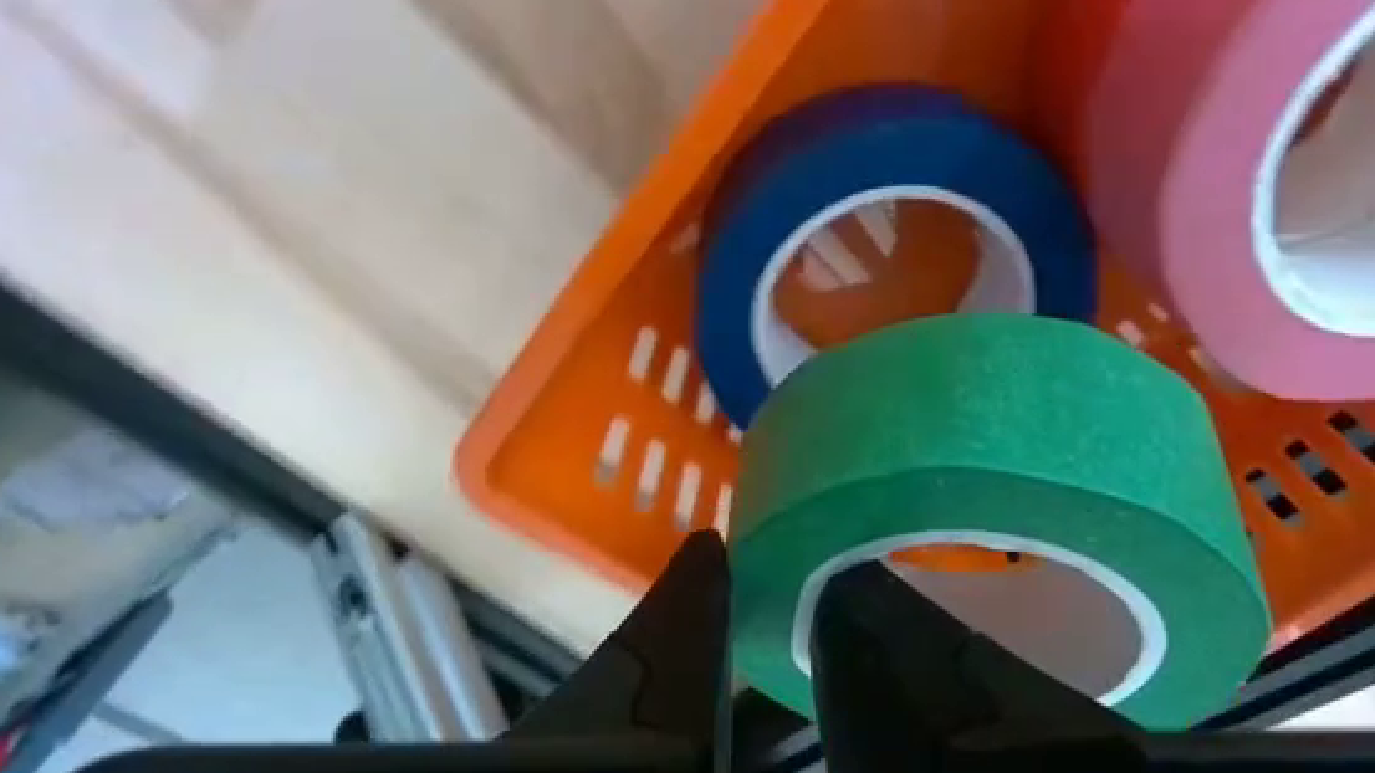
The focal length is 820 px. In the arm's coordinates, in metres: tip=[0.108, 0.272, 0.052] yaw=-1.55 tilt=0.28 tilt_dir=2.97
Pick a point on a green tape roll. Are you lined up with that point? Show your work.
Green tape roll: pixel (983, 468)
Going straight down, the gripper lands at: (785, 578)
Error right in the picture ≈ 0.016 m
Error up in the picture ≈ 0.032 m
Picture right, in the arm's axes = (cos(yaw), sin(yaw)) = (cos(-1.55), sin(-1.55)) = (0.021, -1.000)
Picture up, in the arm's axes = (-sin(yaw), cos(yaw)) = (1.000, 0.021)
Move = error right · picture right + error up · picture up = 0.016 · (0.021, -1.000) + 0.032 · (1.000, 0.021) = (0.032, -0.015) m
Target = tip + move = (0.108, 0.272) + (0.032, -0.015) = (0.140, 0.257) m
Length of the move = √(0.032² + (-0.015)²) = 0.035 m
Lined up (within 0.02 m)? 0.035 ≥ 0.02, so no
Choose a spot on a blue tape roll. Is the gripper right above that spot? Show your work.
Blue tape roll: pixel (896, 222)
Going straight down, the gripper lands at: (785, 578)
Error right in the picture ≈ 0.018 m
Error up in the picture ≈ 0.028 m
Picture right, in the arm's axes = (cos(yaw), sin(yaw)) = (cos(-1.55), sin(-1.55)) = (0.021, -1.000)
Picture up, in the arm's axes = (-sin(yaw), cos(yaw)) = (1.000, 0.021)
Move = error right · picture right + error up · picture up = 0.018 · (0.021, -1.000) + 0.028 · (1.000, 0.021) = (0.028, -0.017) m
Target = tip + move = (0.108, 0.272) + (0.028, -0.017) = (0.136, 0.255) m
Length of the move = √(0.028² + (-0.017)²) = 0.033 m
Lined up (within 0.02 m)? 0.033 ≥ 0.02, so no
